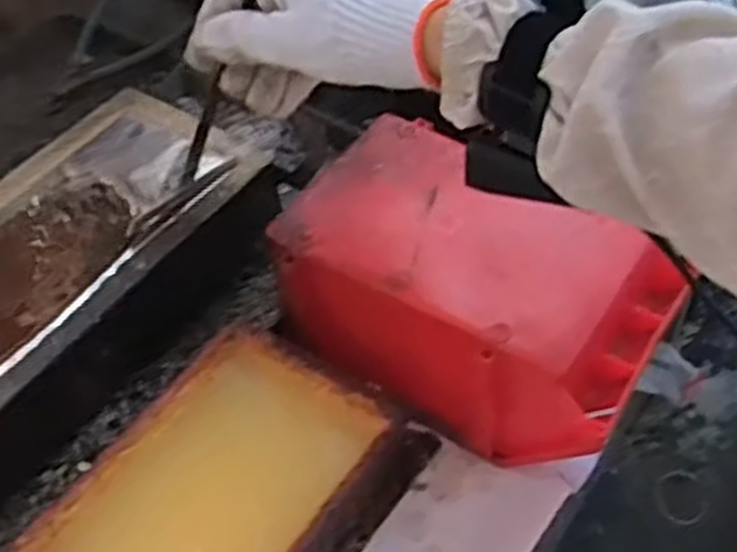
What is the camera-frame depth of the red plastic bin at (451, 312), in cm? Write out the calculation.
Opposite edges: (288, 202), (632, 394)
Actual span across the line of sight ≈ 24.6 cm
Apparent span = √((632 − 288)² + (394 − 202)²) = 394 px
Focal length ≈ 920 px
Depth = focal length × actual span ÷ apparent span = 920 × 24.6 ÷ 394 = 57.4 cm
